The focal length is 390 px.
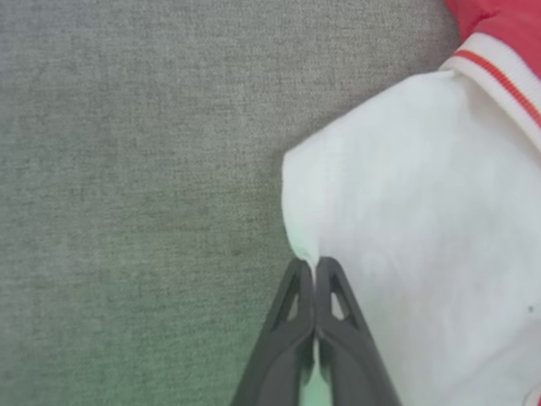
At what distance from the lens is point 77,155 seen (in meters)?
0.125

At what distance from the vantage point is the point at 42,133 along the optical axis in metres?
0.126

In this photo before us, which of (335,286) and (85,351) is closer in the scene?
(335,286)

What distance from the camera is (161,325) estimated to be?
11.7cm

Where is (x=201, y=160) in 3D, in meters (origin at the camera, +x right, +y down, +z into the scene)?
(-0.021, -0.013, 0.126)

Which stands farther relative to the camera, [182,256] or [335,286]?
[182,256]

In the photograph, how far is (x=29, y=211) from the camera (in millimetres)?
122

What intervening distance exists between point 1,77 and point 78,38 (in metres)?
0.026

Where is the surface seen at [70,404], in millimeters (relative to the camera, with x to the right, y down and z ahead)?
(-55, 56, 114)

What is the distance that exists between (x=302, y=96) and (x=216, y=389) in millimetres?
94

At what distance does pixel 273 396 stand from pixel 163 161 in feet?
0.274

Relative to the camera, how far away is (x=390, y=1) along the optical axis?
0.139 m

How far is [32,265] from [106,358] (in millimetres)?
34

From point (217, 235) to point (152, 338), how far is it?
0.034 m

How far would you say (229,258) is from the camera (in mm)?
121

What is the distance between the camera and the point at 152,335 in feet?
0.382

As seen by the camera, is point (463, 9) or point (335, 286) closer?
point (335, 286)

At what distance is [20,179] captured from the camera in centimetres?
12.4

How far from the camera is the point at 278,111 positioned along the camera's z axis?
12.9 centimetres

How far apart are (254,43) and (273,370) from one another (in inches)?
4.21

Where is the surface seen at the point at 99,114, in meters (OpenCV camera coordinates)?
(-0.052, -0.027, 0.128)
